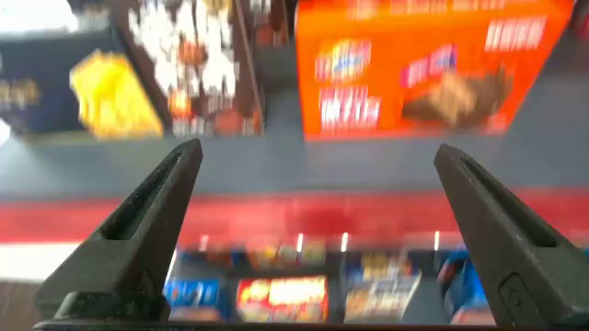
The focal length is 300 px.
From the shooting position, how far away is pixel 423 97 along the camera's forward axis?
0.215 meters

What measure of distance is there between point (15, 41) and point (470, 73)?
32.9cm

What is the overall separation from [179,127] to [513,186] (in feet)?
0.886

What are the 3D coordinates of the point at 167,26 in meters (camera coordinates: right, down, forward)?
(-0.083, -0.095, 0.196)

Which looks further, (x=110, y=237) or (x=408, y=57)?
(x=408, y=57)

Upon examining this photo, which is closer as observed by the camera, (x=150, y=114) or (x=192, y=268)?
(x=150, y=114)

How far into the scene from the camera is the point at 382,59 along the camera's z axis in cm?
19.5

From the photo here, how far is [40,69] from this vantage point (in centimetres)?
24.0

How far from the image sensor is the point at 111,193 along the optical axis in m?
0.244

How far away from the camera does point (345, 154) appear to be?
9.55 inches

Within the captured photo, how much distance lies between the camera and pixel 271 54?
13.95 inches

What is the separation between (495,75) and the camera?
7.80 inches

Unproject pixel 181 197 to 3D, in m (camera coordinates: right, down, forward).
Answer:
(-0.039, 0.009, 0.104)

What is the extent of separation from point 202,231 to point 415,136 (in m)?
0.189

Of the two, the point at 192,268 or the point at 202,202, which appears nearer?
the point at 202,202

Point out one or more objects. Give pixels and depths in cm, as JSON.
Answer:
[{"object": "orange box", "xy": [415, 63], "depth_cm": 19.6}]

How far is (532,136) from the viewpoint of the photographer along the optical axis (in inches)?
9.10

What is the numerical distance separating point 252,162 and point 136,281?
0.179 metres
